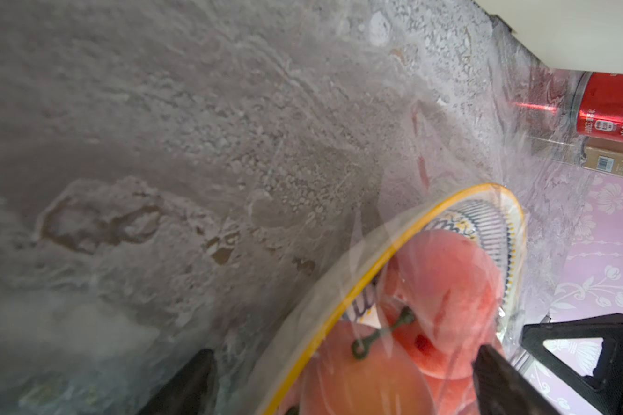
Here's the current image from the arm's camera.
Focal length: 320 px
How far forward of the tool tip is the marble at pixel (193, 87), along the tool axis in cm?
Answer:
About 1.4 centimetres along the axis.
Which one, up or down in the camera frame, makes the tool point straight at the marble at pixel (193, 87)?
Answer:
Up.
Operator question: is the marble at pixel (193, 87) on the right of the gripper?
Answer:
No
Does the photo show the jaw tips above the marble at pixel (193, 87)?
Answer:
No.
